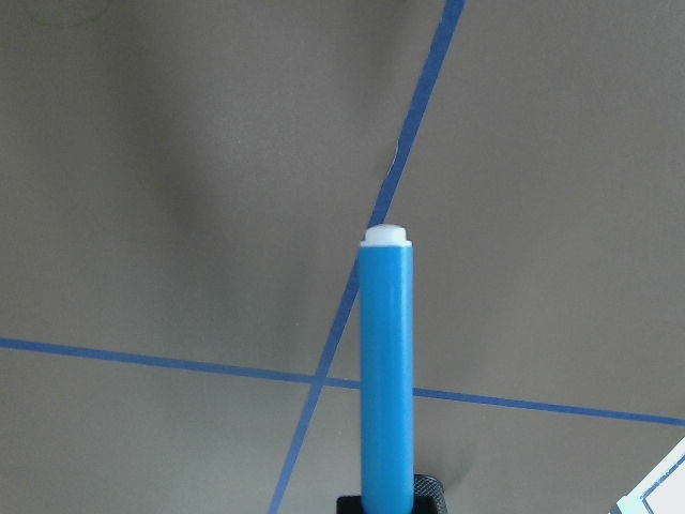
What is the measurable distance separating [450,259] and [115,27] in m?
0.251

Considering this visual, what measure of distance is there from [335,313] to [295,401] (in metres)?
0.104

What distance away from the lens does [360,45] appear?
0.272m

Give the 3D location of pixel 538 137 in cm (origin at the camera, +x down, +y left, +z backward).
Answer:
(-7.4, -12.4, -31.2)

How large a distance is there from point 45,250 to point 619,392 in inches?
19.43

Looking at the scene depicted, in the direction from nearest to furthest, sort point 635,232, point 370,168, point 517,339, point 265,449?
1. point 370,168
2. point 635,232
3. point 517,339
4. point 265,449

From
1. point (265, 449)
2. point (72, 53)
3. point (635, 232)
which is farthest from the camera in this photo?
point (265, 449)

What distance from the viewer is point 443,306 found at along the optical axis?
38.2 cm

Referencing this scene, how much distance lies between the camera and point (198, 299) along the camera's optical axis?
1.172 ft

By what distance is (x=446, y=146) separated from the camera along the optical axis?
1.012ft

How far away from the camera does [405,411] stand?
0.132m

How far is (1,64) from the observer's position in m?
0.260

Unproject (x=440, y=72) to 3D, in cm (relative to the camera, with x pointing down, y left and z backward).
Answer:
(-10.5, -5.6, -28.3)

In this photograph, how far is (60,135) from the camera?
28.3cm

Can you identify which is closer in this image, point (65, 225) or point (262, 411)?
point (65, 225)

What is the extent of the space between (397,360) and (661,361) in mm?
418

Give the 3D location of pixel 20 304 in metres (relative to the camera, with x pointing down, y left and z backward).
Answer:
(0.035, 0.227, -0.347)

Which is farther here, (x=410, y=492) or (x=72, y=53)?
(x=72, y=53)

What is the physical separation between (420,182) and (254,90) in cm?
11.8

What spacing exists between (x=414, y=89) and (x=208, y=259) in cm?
17.5

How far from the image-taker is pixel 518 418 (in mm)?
470

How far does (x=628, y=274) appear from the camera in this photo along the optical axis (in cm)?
37.9

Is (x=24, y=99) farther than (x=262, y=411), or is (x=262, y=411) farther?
(x=262, y=411)
